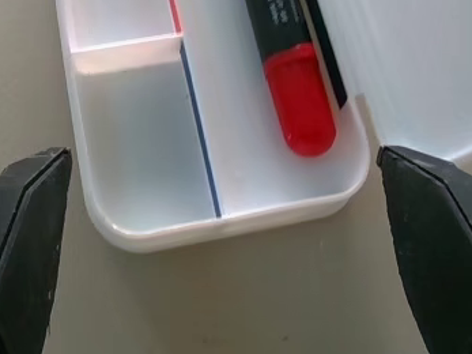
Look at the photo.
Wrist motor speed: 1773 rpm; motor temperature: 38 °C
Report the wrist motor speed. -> 1773 rpm
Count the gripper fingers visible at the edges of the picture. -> Two
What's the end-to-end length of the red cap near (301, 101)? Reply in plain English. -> Physically, the red cap near (301, 101) is about 35 millimetres in length.
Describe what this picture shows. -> A white compartmented box holding a dark marker with a red cap sits on a greyish-beige surface between two black gripper fingers.
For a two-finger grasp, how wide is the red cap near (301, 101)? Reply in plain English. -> The estimated width of the red cap near (301, 101) is 16 millimetres.
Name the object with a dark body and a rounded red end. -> A marker
